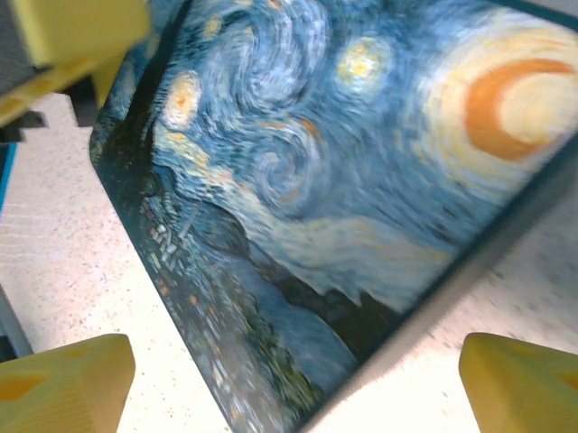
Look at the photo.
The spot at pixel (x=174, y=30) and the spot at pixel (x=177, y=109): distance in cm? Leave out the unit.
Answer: 3.6
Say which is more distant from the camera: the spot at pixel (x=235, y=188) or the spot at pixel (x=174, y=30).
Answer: spot at pixel (x=174, y=30)
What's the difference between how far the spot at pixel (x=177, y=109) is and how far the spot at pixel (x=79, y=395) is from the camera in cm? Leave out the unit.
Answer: 6.4
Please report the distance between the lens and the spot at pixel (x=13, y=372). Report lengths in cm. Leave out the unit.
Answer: 7.3
